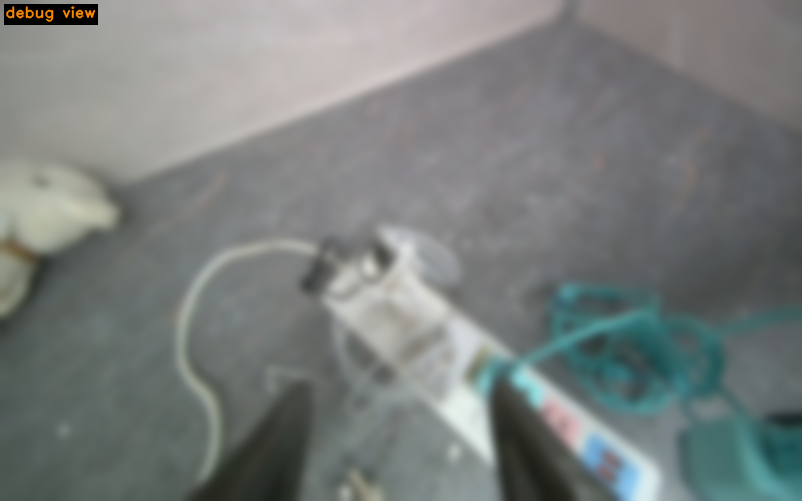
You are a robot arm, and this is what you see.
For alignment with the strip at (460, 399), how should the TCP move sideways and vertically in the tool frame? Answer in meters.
To center the strip at (460, 399) on the tool axis, the gripper moves 0.051 m to the right and 0.132 m down.
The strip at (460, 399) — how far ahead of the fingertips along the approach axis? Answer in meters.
The forward distance from the fingertips along the tool axis to the strip at (460, 399) is 0.091 m.
